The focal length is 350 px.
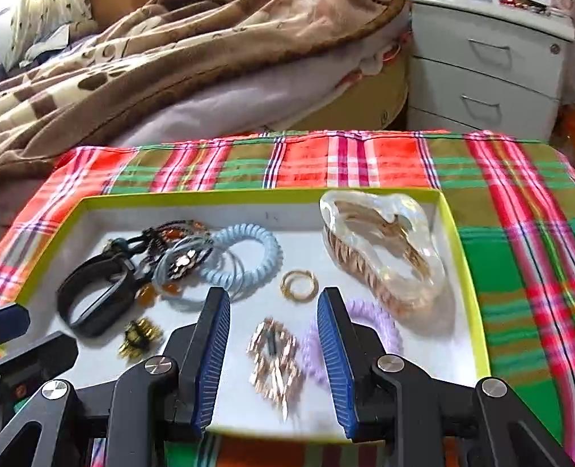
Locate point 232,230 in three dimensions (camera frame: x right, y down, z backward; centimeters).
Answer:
(-3.8, -0.2, -24.4)

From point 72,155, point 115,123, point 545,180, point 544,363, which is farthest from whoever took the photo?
point 115,123

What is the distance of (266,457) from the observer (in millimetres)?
145

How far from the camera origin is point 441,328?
180 millimetres

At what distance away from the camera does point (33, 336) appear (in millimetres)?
192

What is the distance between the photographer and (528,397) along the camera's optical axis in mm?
140

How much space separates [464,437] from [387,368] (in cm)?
2.8

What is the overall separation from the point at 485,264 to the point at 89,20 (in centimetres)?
261.0

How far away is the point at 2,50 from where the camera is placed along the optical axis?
4.722 ft

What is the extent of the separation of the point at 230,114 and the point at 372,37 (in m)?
0.405

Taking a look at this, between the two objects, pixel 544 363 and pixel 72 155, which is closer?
pixel 544 363

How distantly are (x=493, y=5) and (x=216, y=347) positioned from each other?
32.86 inches

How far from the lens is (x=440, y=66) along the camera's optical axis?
2.304 ft

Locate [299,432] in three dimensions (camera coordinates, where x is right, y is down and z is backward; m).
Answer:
(0.007, 0.097, -0.150)

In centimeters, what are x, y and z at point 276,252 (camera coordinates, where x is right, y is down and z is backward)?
(-0.7, 1.2, -22.5)

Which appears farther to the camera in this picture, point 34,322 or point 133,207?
point 133,207

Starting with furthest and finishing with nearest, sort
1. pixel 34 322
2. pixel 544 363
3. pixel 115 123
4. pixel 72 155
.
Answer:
pixel 115 123 → pixel 72 155 → pixel 34 322 → pixel 544 363

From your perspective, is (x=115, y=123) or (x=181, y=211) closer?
(x=181, y=211)

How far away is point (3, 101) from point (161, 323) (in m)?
1.064

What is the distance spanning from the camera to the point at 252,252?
23.7cm

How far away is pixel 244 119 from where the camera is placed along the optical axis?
549mm

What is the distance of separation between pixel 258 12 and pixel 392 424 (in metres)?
1.067

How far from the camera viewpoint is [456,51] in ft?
2.136
